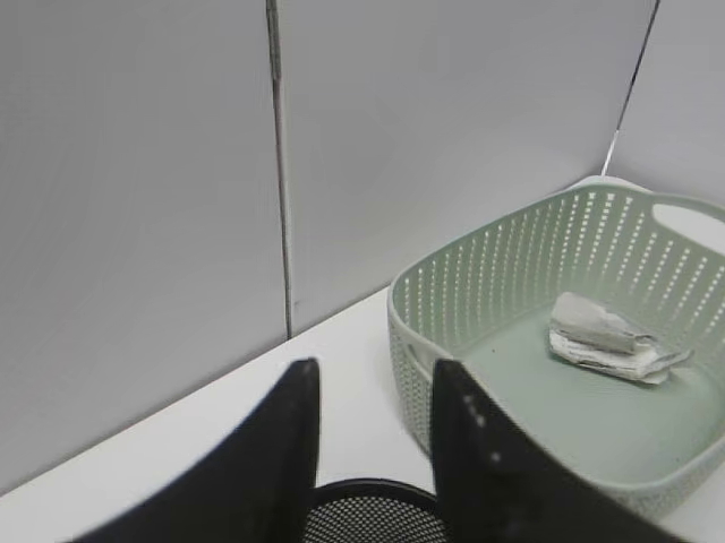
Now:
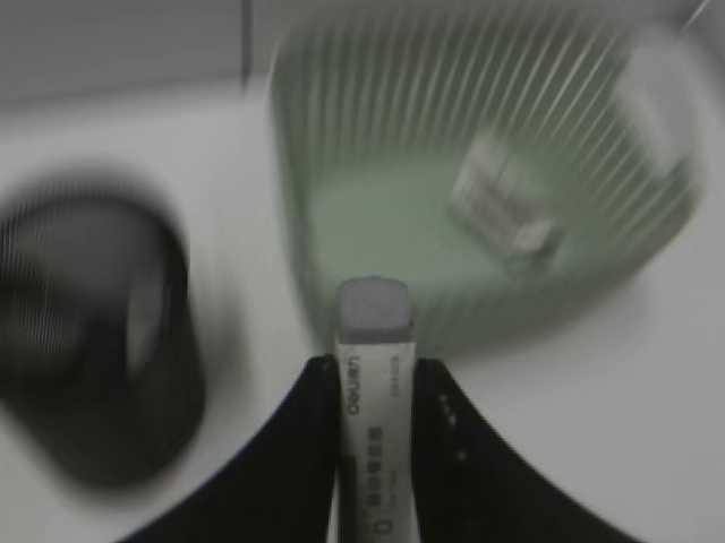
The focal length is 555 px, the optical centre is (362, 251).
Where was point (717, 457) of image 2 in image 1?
out of view
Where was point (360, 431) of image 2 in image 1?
moved
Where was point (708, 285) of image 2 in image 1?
out of view
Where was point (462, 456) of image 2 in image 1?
on the gripper
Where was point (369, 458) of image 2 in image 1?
moved
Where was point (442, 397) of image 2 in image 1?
on the gripper
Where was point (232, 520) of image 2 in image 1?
on the gripper
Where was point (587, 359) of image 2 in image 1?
out of view
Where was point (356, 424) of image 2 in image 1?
moved
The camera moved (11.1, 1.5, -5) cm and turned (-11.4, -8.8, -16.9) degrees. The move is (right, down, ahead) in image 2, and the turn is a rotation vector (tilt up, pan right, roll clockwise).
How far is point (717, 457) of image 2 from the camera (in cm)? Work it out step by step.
Same point in image 1: out of view, so can't triangulate
Depth ≈ 35.8 cm
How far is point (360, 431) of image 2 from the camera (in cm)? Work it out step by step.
Same point in image 1: it moved, so can't triangulate
Depth ≈ 10.7 cm
